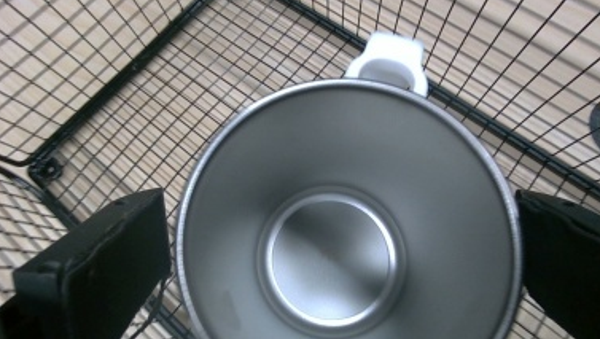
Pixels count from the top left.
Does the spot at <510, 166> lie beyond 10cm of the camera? yes
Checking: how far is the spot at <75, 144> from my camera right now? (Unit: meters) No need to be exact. 0.22m
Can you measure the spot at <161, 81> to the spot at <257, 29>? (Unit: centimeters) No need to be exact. 7cm
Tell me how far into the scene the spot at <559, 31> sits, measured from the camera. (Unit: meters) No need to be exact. 0.22m
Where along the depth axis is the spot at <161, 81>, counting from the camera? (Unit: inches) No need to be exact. 9in
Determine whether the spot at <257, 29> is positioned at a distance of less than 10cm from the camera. no
